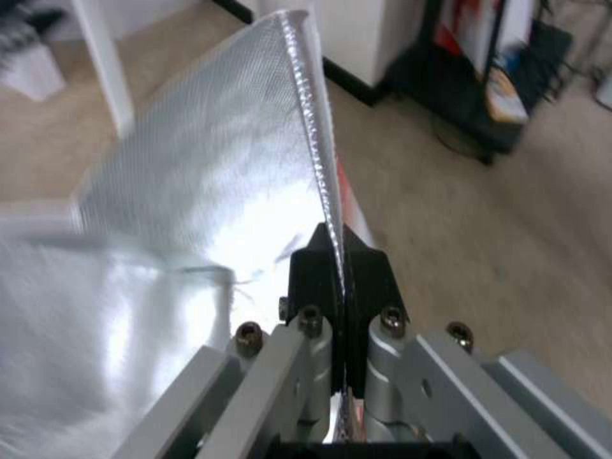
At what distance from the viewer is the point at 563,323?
23.98 inches

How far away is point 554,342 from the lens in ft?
1.955
